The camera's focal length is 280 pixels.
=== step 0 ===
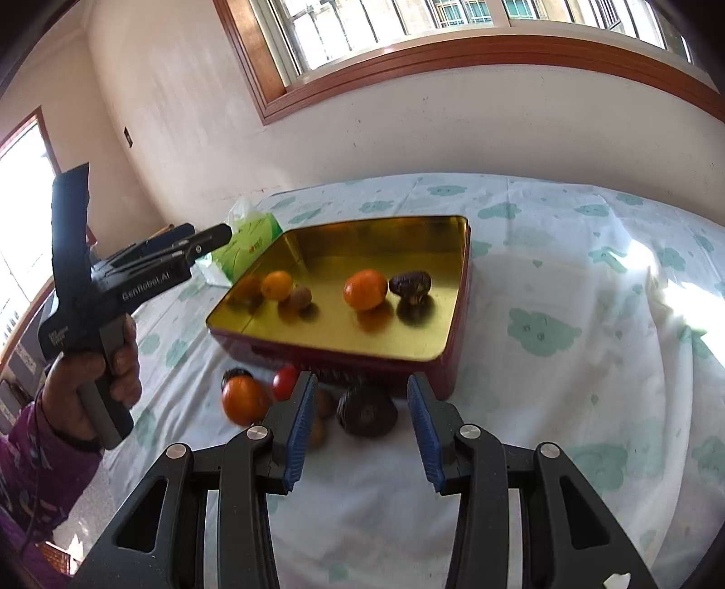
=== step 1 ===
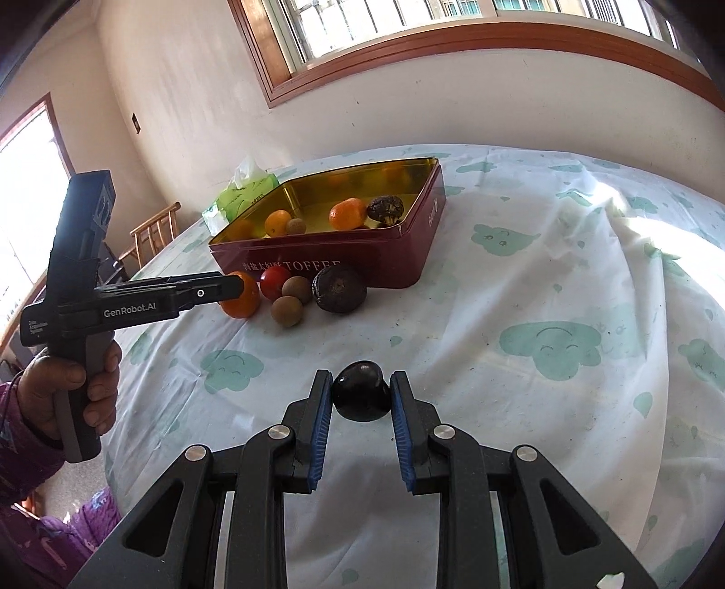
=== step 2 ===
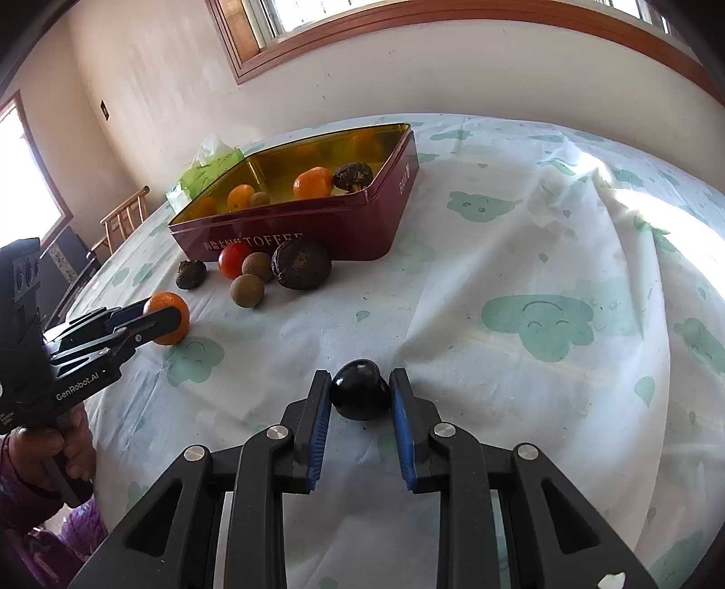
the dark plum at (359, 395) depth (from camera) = 10.7 cm
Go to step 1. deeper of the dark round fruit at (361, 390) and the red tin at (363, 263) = the red tin
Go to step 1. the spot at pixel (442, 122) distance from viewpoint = 55.1 cm
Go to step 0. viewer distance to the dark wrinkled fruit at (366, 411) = 16.6 cm
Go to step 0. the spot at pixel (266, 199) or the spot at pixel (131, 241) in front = the spot at pixel (266, 199)
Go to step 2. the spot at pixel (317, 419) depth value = 8.7 cm
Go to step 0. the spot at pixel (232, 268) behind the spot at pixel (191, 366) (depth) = 9.3 cm
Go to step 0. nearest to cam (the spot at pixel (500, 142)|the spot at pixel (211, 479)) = the spot at pixel (211, 479)
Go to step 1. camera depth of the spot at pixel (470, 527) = 4.1 cm
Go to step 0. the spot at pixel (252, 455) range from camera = 6.5 cm
